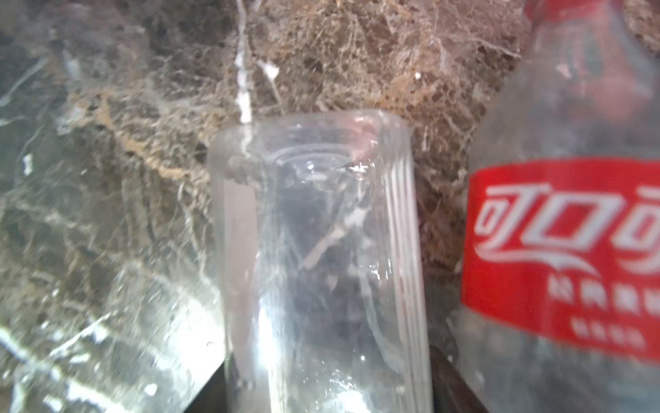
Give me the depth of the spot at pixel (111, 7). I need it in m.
0.143 m
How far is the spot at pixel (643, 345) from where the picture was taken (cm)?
6.7 cm
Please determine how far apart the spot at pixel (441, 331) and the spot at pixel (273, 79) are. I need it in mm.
136 mm
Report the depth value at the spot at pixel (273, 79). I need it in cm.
13.8 cm
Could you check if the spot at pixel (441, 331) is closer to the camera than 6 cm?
no
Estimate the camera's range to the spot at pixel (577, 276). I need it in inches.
2.8 in
